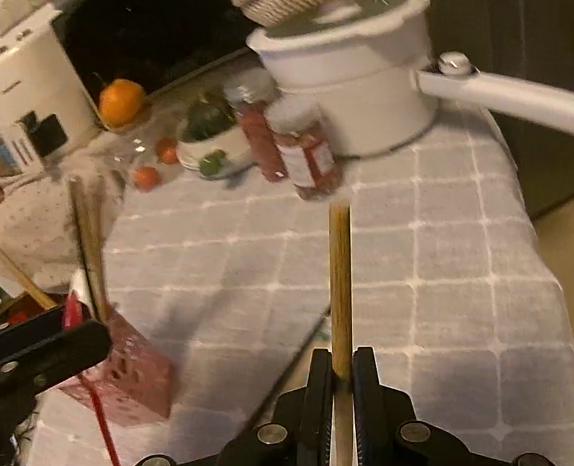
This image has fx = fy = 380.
distance camera to the pink perforated utensil holder at (x=130, y=372) ... 29.9 centimetres.
distance camera to the spot at (x=84, y=174) ... 68.4 centimetres.
distance camera to the wooden chopstick at (x=340, y=286) ... 10.9 centimetres.
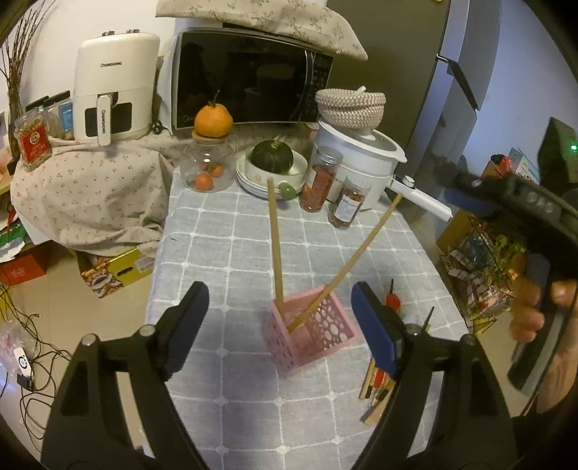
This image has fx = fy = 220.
distance camera to the pink holder at (x=311, y=333) ... 28.9 centimetres.
distance camera to the spot at (x=184, y=324) ... 7.9 centimetres.
distance camera to the bench at (x=224, y=253) ... 37.3 centimetres.
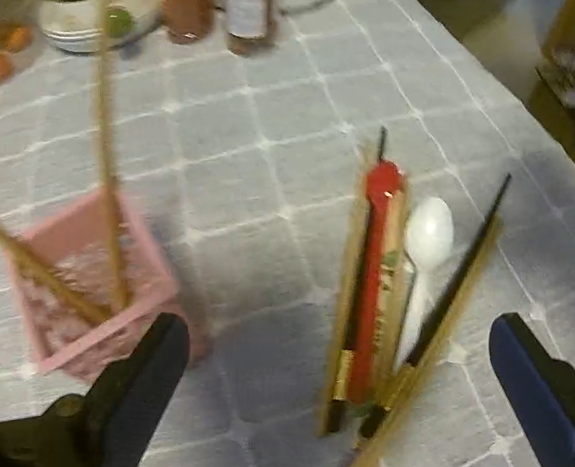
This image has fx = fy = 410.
distance camera to the grey checked tablecloth at (x=289, y=136) ... 34.3 centimetres.
distance camera to the white plastic spoon at (x=426, y=250) ... 27.3 centimetres.
distance camera to the pink basket at (x=87, y=283) ... 23.2 centimetres.
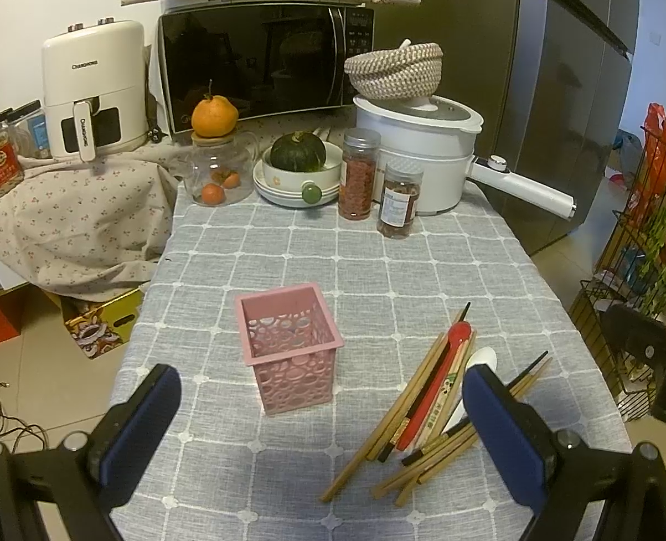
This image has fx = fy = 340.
distance camera to the red spoon at (x=437, y=372) ... 34.7 centimetres.
distance camera to the white electric pot at (x=417, y=157) ... 50.3 centimetres.
distance camera to the grey checked tablecloth at (x=280, y=505) ... 23.7 centimetres.
